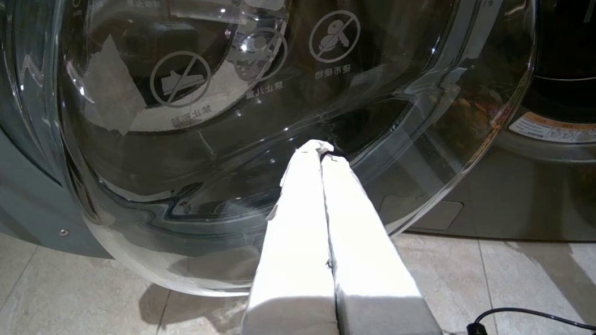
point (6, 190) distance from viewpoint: 11.5 inches.
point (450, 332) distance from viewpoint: 30.4 inches.
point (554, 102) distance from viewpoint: 23.2 inches.
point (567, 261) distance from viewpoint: 33.6 inches.
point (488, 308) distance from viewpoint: 31.7 inches.
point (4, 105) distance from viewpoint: 9.8 inches.
